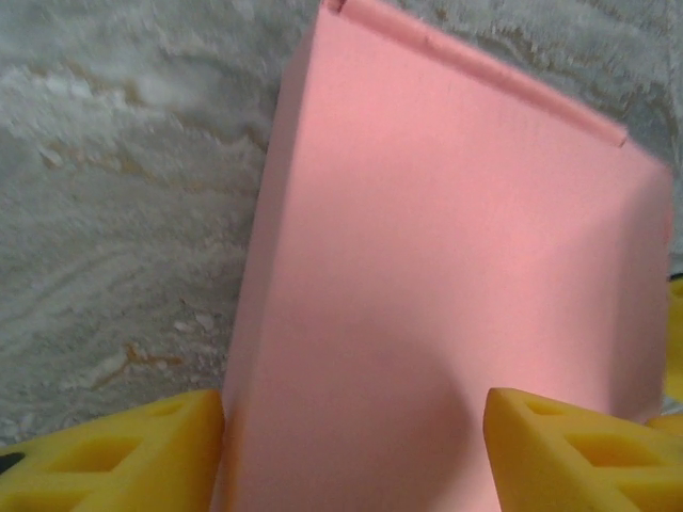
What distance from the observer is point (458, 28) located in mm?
159

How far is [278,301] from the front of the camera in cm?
8.2

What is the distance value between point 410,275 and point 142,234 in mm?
70

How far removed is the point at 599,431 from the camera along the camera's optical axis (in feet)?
0.227

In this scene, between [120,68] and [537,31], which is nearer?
[120,68]

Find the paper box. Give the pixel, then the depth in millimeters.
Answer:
(448,236), 100 millimeters

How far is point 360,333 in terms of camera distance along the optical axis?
0.088 metres

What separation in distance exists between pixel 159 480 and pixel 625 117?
9.30 inches

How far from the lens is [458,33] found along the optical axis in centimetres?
15.9

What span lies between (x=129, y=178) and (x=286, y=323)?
0.203ft

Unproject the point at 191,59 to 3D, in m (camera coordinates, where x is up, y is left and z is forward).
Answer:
(0.056, 0.044, 0.117)

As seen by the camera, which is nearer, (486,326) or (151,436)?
(151,436)

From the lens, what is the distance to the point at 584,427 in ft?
0.231

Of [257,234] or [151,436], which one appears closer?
[151,436]

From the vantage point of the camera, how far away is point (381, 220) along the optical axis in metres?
0.092

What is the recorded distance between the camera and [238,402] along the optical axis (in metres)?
0.086

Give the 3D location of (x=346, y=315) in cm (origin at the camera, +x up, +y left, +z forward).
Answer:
(-1.2, 0.0, 8.7)
